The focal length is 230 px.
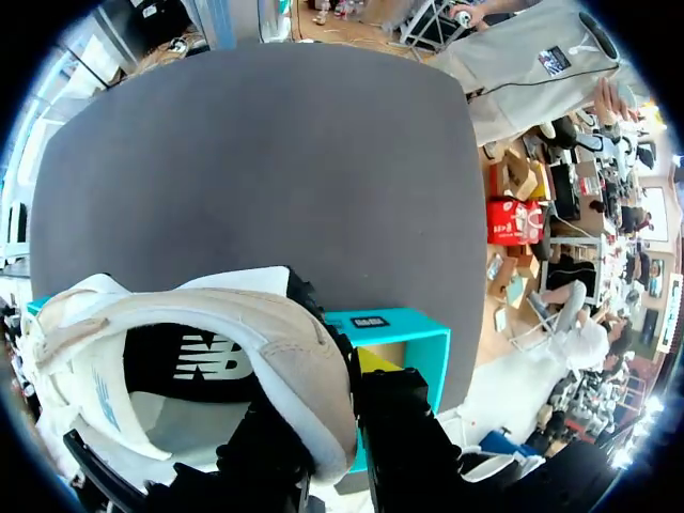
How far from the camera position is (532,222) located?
1.11 metres

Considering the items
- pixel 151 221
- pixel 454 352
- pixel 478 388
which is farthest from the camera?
pixel 478 388

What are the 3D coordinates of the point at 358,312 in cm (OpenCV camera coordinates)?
(3.4, 9.3, 40.7)

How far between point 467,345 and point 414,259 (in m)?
0.28

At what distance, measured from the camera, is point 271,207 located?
1.251ft

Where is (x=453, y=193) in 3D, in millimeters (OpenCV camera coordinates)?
(257, -153, 451)

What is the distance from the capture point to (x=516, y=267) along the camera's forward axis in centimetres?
125.7

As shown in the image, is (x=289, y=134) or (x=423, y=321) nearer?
(x=423, y=321)

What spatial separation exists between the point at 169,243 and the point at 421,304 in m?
0.52

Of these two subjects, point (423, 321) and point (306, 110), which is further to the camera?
point (306, 110)

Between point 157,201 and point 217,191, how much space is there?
14.3 cm

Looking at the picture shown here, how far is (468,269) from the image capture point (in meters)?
0.47

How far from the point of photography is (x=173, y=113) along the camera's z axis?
12.58 inches

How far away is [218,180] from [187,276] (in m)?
0.19

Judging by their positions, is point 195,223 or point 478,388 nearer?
point 195,223

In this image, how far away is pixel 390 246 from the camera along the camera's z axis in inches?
16.79

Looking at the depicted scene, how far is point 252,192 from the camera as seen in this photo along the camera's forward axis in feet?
1.22

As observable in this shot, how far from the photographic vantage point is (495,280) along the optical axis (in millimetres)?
1373

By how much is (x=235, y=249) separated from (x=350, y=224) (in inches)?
8.35

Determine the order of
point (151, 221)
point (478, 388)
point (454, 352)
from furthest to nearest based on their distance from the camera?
point (478, 388) > point (454, 352) > point (151, 221)

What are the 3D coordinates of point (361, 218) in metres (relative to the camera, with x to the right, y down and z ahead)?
(0.040, -0.080, 0.413)

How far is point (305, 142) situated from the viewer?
1.262ft

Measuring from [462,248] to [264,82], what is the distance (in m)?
0.58
